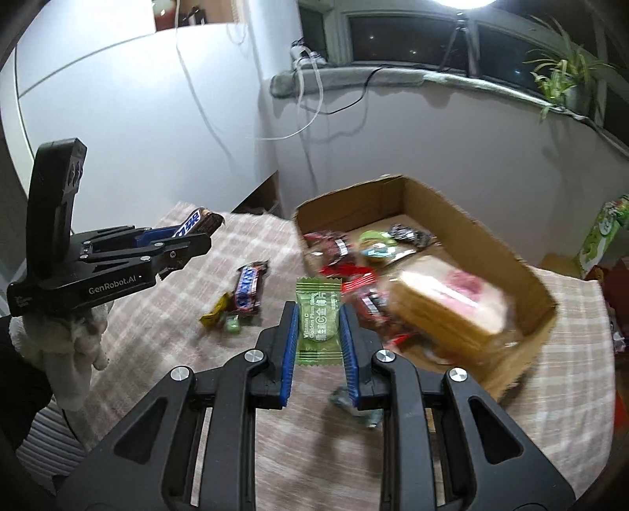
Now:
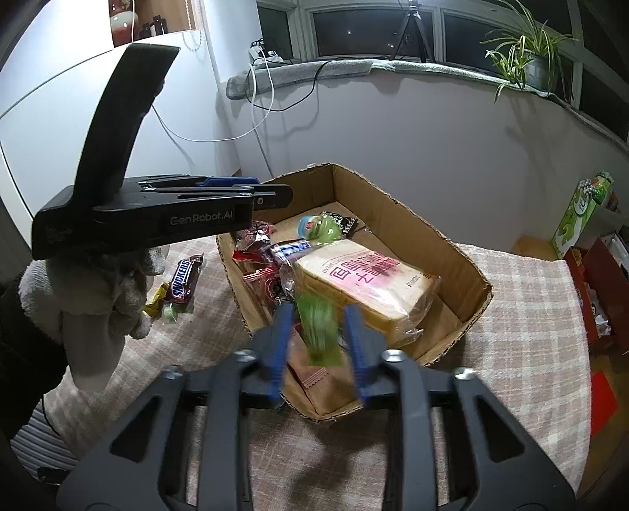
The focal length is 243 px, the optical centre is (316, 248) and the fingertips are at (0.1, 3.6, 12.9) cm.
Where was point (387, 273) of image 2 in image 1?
[479, 291]
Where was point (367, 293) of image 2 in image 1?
[468, 310]
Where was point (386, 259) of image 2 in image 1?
[472, 277]
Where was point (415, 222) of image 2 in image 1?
[493, 243]
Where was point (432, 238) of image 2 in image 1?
[507, 259]
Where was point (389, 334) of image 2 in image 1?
[484, 347]
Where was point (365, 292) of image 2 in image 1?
[467, 310]
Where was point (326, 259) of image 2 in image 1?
[426, 277]
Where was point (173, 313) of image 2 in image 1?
[237, 326]
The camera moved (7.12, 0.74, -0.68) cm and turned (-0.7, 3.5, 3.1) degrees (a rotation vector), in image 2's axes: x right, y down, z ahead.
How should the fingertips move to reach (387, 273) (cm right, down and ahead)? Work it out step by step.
Same point in image 1: (479, 291)
Lens distortion: too large to triangulate
Depth by eye: about 18.0 cm
Right of the camera: about 5.5 cm
Down from the camera: about 2.0 cm
Offset = (right, down, depth) - fingertips = (5.5, 2.0, 18.0) - (0.1, 3.6, 12.9) = (5.4, -1.6, 5.1) cm
Between the fingers? no
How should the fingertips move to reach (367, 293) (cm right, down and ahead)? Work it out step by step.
Same point in image 1: (468, 310)
Lens distortion: too large to triangulate
Depth by eye: about 16.3 cm
Right of the camera: about 3.6 cm
Down from the camera: about 3.1 cm
Offset = (right, down, depth) - fingertips = (3.6, 3.1, 16.3) - (0.1, 3.6, 12.9) = (3.5, -0.5, 3.4) cm
Between the fingers? no
